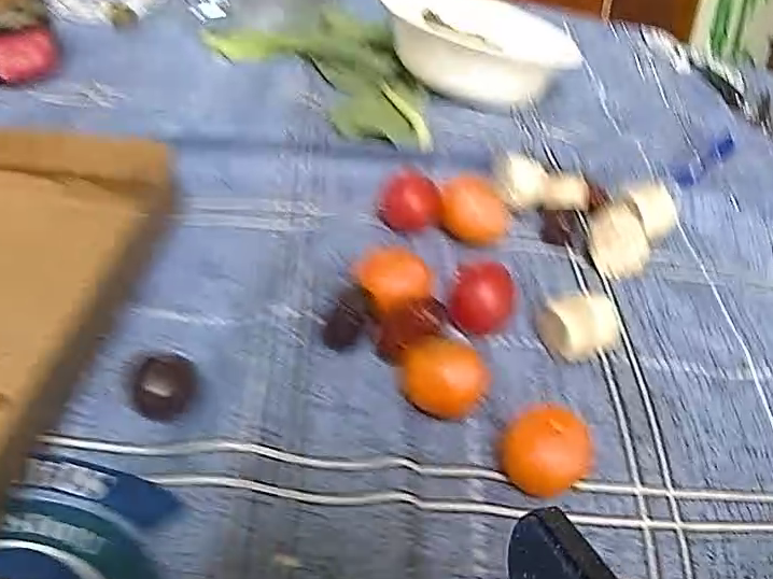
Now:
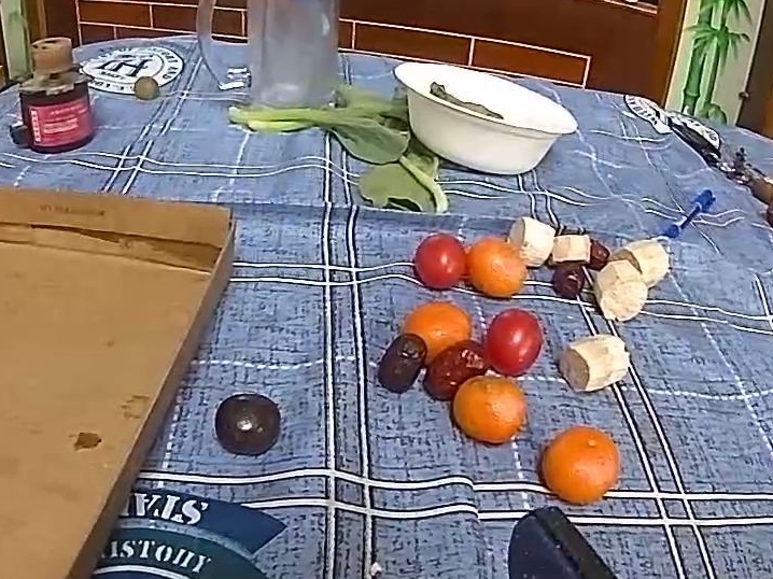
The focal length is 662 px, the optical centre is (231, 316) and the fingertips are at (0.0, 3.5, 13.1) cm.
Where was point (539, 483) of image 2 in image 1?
[497, 469]
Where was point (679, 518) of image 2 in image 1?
[662, 519]
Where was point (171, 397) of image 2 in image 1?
[87, 353]
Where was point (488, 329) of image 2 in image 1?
[457, 283]
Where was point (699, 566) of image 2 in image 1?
out of view
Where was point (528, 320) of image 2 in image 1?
[500, 273]
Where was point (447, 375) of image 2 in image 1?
[400, 336]
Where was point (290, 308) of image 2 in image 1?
[235, 254]
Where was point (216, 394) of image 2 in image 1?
[140, 350]
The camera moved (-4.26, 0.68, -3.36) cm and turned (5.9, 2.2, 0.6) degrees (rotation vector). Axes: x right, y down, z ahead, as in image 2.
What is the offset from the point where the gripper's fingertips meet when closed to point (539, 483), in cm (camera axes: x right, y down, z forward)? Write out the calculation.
Match in image 1: (497, 469)
Lens distortion: too large to triangulate
Depth ~ 25.6 cm
Right of the camera ~ 13.2 cm
Down from the camera ~ 7.2 cm
Offset = (right, down, depth) - fingertips = (13.2, 7.2, 25.6) - (0.0, 3.5, 13.1) = (13.2, 3.7, 12.5) cm
Between the fingers? no
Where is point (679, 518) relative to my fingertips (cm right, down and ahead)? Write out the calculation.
Match in image 1: (662, 519)
Lens distortion: too large to triangulate
Depth ~ 23.4 cm
Right of the camera ~ 19.8 cm
Down from the camera ~ 8.9 cm
Offset = (right, down, depth) - fingertips = (19.8, 8.9, 23.4) - (0.0, 3.5, 13.1) = (19.8, 5.4, 10.3) cm
Between the fingers? no
